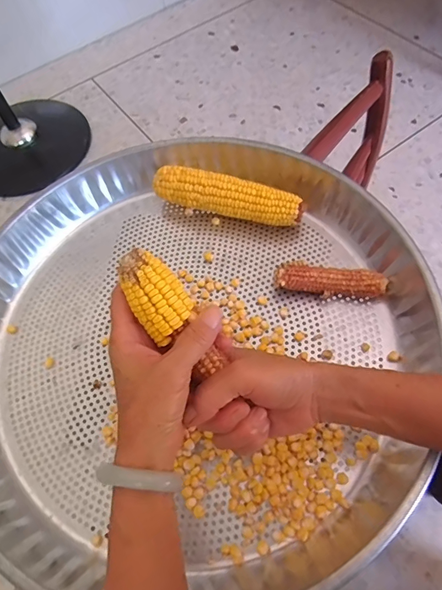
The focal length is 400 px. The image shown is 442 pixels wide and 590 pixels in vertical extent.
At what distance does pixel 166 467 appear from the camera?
0.890 feet

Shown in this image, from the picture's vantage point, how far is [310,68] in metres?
1.30

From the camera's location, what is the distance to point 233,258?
49.8 centimetres

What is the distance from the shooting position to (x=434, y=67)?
1280mm

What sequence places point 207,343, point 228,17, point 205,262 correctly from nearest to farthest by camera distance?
point 207,343 → point 205,262 → point 228,17

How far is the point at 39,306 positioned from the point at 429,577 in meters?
0.73

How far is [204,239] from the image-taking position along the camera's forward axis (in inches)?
20.27

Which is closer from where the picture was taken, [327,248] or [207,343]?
[207,343]

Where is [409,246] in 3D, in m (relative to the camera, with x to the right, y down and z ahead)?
(0.202, -0.052, 0.426)

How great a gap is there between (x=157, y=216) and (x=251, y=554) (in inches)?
15.73

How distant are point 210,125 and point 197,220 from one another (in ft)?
2.54

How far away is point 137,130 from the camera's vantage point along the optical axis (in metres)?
1.20

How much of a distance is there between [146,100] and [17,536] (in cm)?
124.2

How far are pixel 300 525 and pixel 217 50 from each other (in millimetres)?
1480

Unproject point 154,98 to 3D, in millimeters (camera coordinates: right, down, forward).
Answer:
(-214, -628, 1271)

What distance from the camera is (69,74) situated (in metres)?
1.37

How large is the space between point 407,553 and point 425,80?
1.28 m

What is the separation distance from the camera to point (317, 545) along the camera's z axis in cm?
34.3

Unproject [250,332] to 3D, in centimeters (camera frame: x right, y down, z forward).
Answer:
(3.3, 4.2, 44.5)

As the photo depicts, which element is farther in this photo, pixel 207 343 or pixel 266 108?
pixel 266 108

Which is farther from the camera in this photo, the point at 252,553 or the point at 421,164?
the point at 421,164

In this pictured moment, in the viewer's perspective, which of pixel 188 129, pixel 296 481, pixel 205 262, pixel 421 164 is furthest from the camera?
pixel 188 129

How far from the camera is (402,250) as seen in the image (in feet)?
1.43
